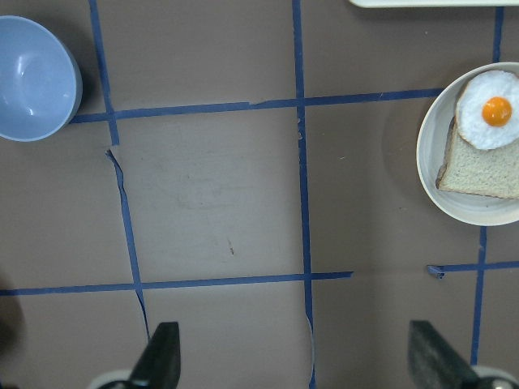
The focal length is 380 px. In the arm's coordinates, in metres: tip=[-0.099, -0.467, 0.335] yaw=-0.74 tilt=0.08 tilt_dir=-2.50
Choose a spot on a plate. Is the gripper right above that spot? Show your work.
Plate: at (469, 208)
Where the gripper would land: (276, 189)
Offset right in the image ≈ 0.248 m
Offset up in the image ≈ -0.028 m
Image right, in the arm's axes = (cos(yaw), sin(yaw)) = (cos(-0.74), sin(-0.74)) = (0.738, -0.674)
Image up, in the arm's axes = (-sin(yaw), cos(yaw)) = (0.674, 0.738)
Move = offset right × image right + offset up × image up = 0.248 × (0.738, -0.674) + (-0.028) × (0.674, 0.738) = (0.164, -0.188) m
Target = tip + move = (-0.099, -0.467) + (0.164, -0.188) = (0.065, -0.655) m
Distance to move = √(0.164² + (-0.188)²) = 0.249 m
Lined up (within 0.02 m)? 0.249 ≥ 0.02, so no
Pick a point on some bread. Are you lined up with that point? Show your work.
Bread: at (471, 170)
Where the gripper would land: (276, 189)
Offset right in the image ≈ 0.242 m
Offset up in the image ≈ 0.022 m
Image right, in the arm's axes = (cos(yaw), sin(yaw)) = (cos(-0.74), sin(-0.74)) = (0.738, -0.674)
Image up, in the arm's axes = (-sin(yaw), cos(yaw)) = (0.674, 0.738)
Move = offset right × image right + offset up × image up = 0.242 × (0.738, -0.674) + 0.022 × (0.674, 0.738) = (0.193, -0.147) m
Target = tip + move = (-0.099, -0.467) + (0.193, -0.147) = (0.094, -0.614) m
Distance to move = √(0.193² + (-0.147)²) = 0.243 m
Lined up (within 0.02 m)? 0.243 ≥ 0.02, so no
